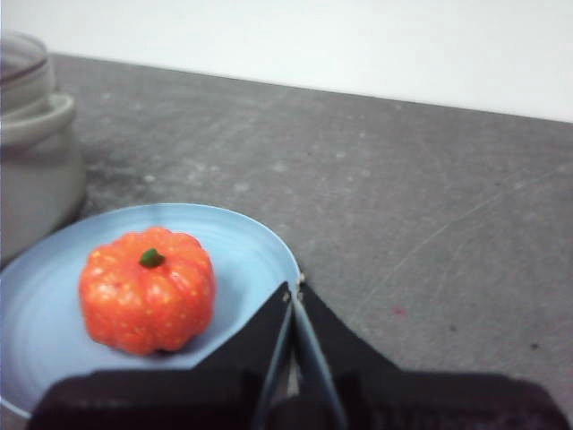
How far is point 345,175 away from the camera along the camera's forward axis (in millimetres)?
473

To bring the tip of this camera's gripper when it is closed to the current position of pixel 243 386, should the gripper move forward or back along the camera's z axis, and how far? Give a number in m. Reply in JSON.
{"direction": "back", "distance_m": 0.078}

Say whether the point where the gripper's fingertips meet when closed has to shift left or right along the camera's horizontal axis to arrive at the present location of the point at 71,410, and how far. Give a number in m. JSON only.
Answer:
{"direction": "left", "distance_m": 0.028}

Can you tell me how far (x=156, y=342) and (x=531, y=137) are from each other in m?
0.594

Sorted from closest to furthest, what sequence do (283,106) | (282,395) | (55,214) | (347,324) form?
1. (282,395)
2. (347,324)
3. (55,214)
4. (283,106)

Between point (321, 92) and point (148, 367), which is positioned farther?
point (321, 92)

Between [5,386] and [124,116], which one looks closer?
[5,386]

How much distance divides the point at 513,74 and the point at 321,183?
43.2cm

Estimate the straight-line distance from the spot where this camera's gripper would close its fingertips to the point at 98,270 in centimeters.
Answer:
15.1

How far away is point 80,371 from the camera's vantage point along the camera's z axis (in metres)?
0.238

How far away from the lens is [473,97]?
69.8 cm

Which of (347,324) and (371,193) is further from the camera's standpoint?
(371,193)

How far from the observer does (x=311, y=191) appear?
43.6 centimetres

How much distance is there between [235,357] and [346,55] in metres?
0.719

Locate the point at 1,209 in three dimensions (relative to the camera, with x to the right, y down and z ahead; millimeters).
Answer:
(-192, -3, 265)

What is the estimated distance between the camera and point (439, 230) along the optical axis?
38.4cm

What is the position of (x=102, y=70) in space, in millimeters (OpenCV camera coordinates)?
(-370, -278, 786)

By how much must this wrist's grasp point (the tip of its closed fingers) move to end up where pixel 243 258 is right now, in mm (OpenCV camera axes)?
(-41, 11, 195)

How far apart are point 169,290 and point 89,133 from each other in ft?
1.286

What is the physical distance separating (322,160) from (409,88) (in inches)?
12.57

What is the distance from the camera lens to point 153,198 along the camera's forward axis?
408 mm

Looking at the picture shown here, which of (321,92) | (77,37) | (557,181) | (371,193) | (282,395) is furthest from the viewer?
(77,37)

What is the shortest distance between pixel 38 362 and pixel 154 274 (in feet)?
0.294

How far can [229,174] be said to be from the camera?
0.459 meters

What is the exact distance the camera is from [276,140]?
548mm

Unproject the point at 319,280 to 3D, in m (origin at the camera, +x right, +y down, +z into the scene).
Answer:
(0.020, 0.053, 0.319)

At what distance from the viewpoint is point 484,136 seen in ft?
1.945
